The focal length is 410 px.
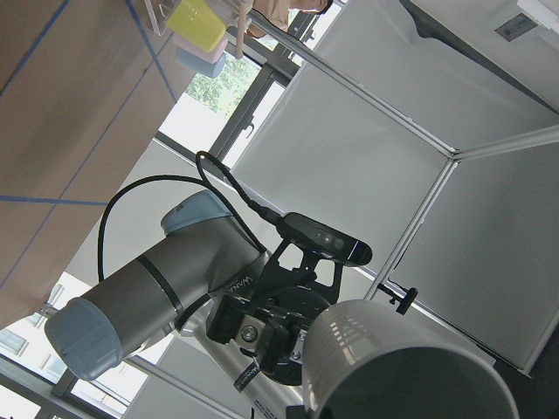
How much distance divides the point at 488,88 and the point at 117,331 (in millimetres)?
3212

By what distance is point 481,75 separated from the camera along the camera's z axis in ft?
9.639

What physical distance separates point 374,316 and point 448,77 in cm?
312.5

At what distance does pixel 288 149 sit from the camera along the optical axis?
268.7 cm

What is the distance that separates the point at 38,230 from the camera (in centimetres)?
90.9

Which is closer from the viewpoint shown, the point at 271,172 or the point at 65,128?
the point at 65,128

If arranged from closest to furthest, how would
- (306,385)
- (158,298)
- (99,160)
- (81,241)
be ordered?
(306,385) → (158,298) → (99,160) → (81,241)

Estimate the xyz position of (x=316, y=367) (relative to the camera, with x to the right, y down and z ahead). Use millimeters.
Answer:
(16, 68, 177)

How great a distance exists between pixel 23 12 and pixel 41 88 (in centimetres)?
14.6

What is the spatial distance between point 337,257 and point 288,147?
7.694ft

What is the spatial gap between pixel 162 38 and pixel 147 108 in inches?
9.18

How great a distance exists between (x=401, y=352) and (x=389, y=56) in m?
2.964

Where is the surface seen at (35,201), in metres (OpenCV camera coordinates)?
(-0.488, -0.021, 0.808)

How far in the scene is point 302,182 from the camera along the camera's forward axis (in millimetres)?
2695

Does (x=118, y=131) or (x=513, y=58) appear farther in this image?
(x=513, y=58)

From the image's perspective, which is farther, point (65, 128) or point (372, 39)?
point (372, 39)

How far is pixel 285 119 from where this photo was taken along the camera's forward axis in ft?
8.817

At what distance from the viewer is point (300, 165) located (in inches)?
106.09

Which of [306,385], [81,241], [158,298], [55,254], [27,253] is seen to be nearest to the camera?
[306,385]

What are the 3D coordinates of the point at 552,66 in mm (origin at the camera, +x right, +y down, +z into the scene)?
(1770, -944, 2622)

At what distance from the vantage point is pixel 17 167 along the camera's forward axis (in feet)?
2.212

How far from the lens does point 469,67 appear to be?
2927mm

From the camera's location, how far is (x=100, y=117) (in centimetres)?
86.2
